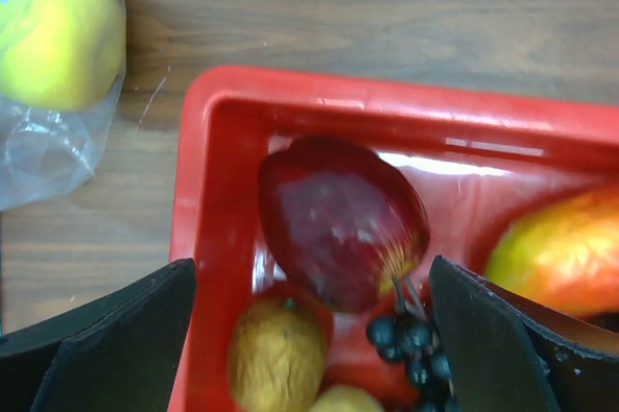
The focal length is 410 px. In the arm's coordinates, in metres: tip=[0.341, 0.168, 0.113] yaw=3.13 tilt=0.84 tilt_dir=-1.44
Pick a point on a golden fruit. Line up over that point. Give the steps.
Golden fruit: pixel (278, 355)
Where the gripper would land: (320, 258)
Gap right in the picture ≈ -0.026 m
Gap up in the picture ≈ -0.055 m
Picture right, in the arm's axes = (cos(yaw), sin(yaw)) = (cos(3.13), sin(3.13)) = (-1.000, 0.012)
Picture up, in the arm's axes = (-sin(yaw), cos(yaw)) = (-0.012, -1.000)
Move = gap right × picture right + gap up × picture up = -0.026 × (-1.000, 0.012) + (-0.055) × (-0.012, -1.000) = (0.027, 0.055) m
New position = tip + move = (0.341, 0.168) + (0.027, 0.055) = (0.368, 0.223) m
Length of the move = √(0.027² + 0.055²) = 0.061 m
Already lined up (within 0.02 m)? 0.061 ≥ 0.02, so no
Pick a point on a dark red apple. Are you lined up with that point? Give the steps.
Dark red apple: pixel (344, 221)
Where the gripper would land: (320, 258)
Gap right in the picture ≈ 0.010 m
Gap up in the picture ≈ 0.016 m
Picture right, in the arm's axes = (cos(yaw), sin(yaw)) = (cos(3.13), sin(3.13)) = (-1.000, 0.012)
Picture up, in the arm's axes = (-sin(yaw), cos(yaw)) = (-0.012, -1.000)
Move = gap right × picture right + gap up × picture up = 0.010 × (-1.000, 0.012) + 0.016 × (-0.012, -1.000) = (-0.010, -0.016) m
New position = tip + move = (0.341, 0.168) + (-0.010, -0.016) = (0.331, 0.152) m
Length of the move = √((-0.010)² + (-0.016)²) = 0.019 m
Lined up (within 0.02 m)? 0.019 < 0.02, so yes
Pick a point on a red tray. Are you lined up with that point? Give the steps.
Red tray: pixel (484, 156)
Where the gripper would land: (320, 258)
Gap right in the picture ≈ 0.081 m
Gap up in the picture ≈ 0.049 m
Picture right, in the arm's axes = (cos(yaw), sin(yaw)) = (cos(3.13), sin(3.13)) = (-1.000, 0.012)
Picture up, in the arm's axes = (-sin(yaw), cos(yaw)) = (-0.012, -1.000)
Move = gap right × picture right + gap up × picture up = 0.081 × (-1.000, 0.012) + 0.049 × (-0.012, -1.000) = (-0.082, -0.048) m
New position = tip + move = (0.341, 0.168) + (-0.082, -0.048) = (0.259, 0.120) m
Length of the move = √((-0.082)² + (-0.048)²) = 0.095 m
Lined up (within 0.02 m)? 0.095 ≥ 0.02, so no
